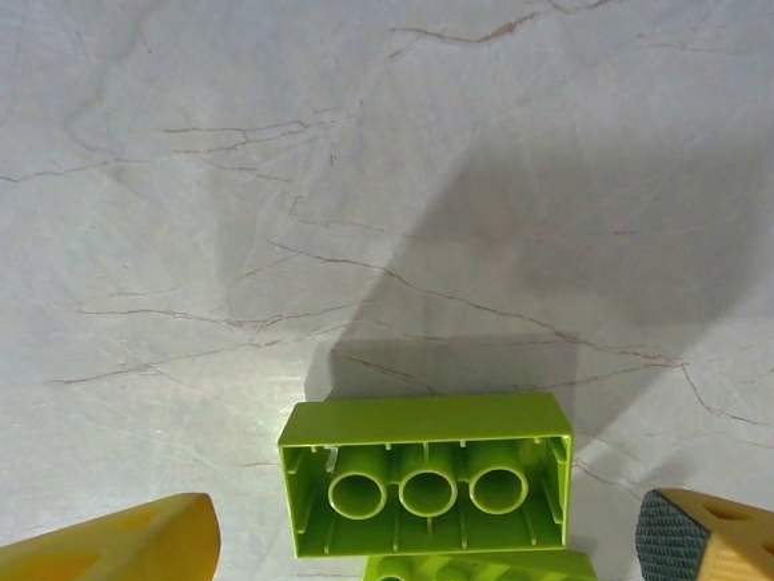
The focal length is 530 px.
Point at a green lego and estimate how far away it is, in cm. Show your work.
Location: (437, 474)
Edge pixels: (286, 481), (568, 470)
Size in the image = √((568 − 286)² + (481 − 470)²) = 282 px
Physical size ≈ 6.1 cm
Depth = focal length × physical size ÷ size in the image = 530 × 6.1 ÷ 282 = 11.5 cm
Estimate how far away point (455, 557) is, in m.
0.139
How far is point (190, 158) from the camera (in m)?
0.115
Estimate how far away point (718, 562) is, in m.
0.070
